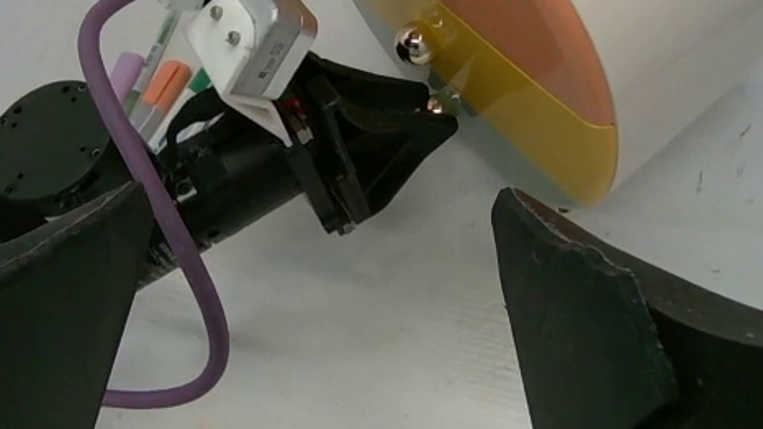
<question>Could you work out how far sideways the hand needs to shift to line up with the orange-capped highlighter?
Options: 14.2cm left | 14.2cm right</question>
<answer>14.2cm left</answer>
